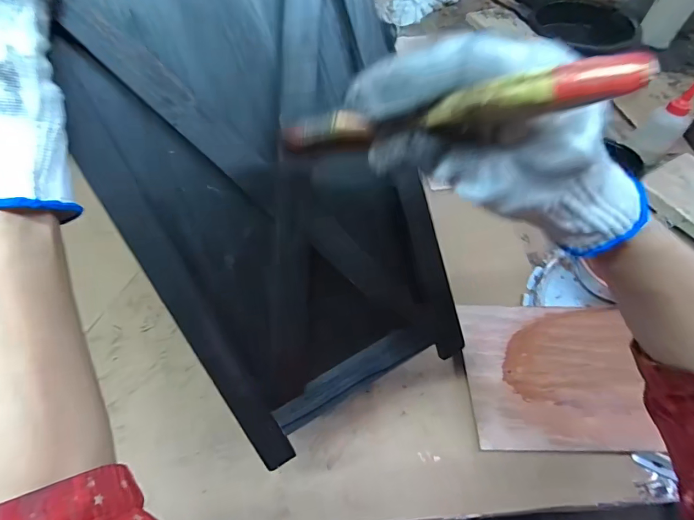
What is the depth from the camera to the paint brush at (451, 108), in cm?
16.6
